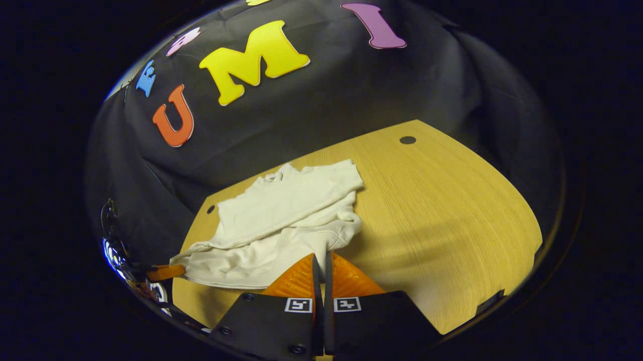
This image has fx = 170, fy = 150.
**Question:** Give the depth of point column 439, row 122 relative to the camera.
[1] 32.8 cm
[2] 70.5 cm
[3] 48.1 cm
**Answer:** 3

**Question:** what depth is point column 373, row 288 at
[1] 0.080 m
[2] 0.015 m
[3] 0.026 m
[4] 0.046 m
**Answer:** 1

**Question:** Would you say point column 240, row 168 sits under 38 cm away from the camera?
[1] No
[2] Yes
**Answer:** 1

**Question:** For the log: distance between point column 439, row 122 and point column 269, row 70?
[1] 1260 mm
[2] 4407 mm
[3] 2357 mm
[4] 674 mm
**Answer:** 4

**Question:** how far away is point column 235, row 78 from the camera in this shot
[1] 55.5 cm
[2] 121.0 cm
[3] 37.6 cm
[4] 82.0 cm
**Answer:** 3

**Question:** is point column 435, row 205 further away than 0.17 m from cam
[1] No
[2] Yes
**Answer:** 2

